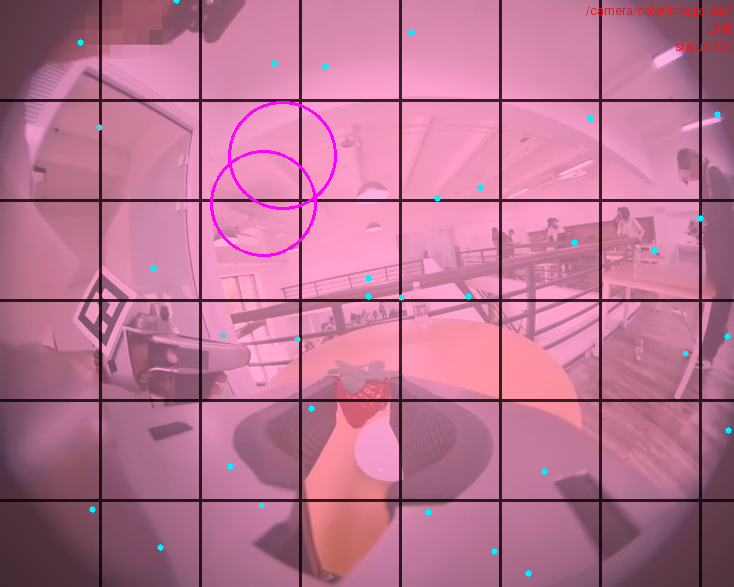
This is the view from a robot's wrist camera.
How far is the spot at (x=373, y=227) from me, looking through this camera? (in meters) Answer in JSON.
{"answer_m": 5.16}
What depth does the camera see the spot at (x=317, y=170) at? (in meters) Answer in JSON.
{"answer_m": 3.30}
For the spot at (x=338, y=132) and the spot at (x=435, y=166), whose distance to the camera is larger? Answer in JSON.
{"answer": "spot at (x=435, y=166)"}
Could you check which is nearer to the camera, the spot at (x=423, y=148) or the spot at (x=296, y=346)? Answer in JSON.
{"answer": "spot at (x=423, y=148)"}
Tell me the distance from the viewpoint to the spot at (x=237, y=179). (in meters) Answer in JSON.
{"answer_m": 2.56}
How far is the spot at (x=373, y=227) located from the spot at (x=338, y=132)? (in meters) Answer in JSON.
{"answer_m": 3.24}
